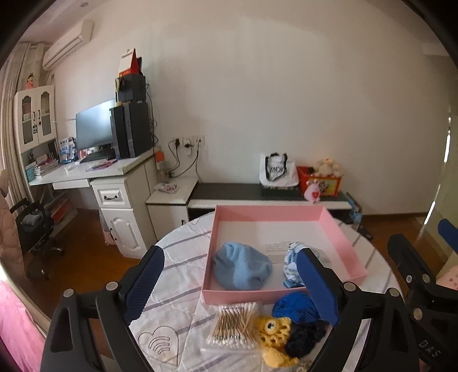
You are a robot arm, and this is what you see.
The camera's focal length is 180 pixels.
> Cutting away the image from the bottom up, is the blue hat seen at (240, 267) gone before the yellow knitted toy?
no
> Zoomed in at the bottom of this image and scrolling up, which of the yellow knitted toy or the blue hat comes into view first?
the yellow knitted toy
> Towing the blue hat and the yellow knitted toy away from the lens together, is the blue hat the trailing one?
no
